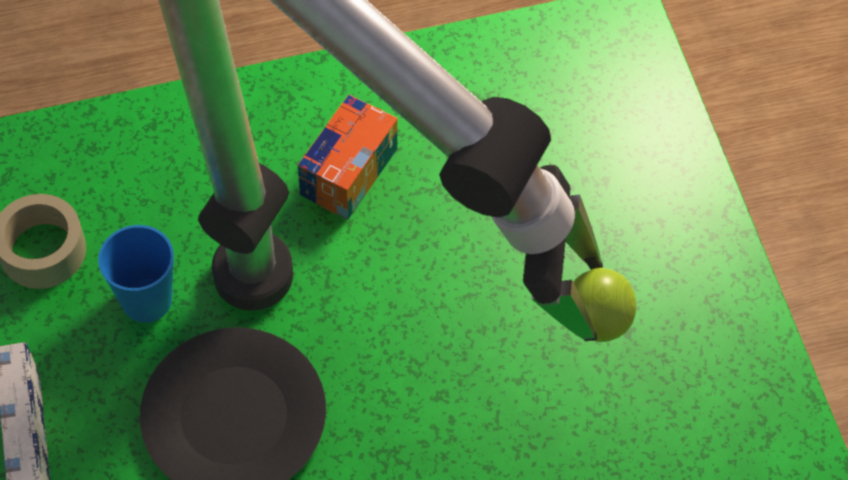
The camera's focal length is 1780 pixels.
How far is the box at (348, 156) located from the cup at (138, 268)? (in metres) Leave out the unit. 0.29
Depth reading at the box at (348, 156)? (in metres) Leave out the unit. 2.15
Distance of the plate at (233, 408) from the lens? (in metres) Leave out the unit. 2.06
